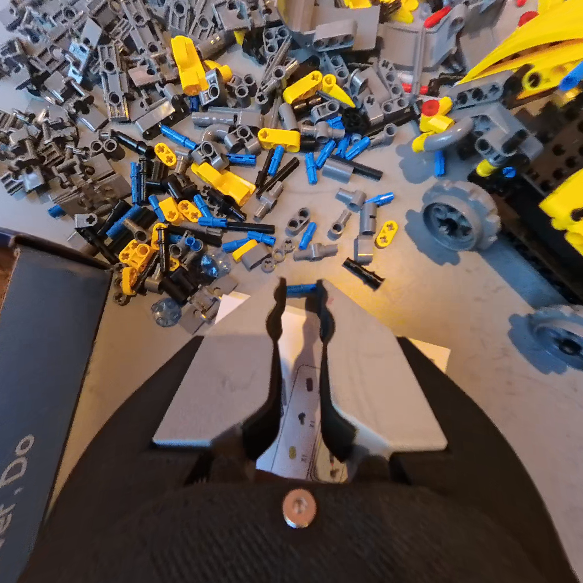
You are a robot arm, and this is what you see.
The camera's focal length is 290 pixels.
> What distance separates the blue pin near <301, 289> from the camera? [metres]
It's about 0.158 metres away.
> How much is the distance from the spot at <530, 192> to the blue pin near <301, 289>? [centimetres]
About 11.8 centimetres, straight-line.
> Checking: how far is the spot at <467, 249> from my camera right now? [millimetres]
The camera is 138 millimetres from the spot at <467, 249>.
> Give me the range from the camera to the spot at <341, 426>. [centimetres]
It's about 6.7 centimetres away.
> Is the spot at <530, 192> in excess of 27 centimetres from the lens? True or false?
False.
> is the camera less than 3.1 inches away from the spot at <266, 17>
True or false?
False.
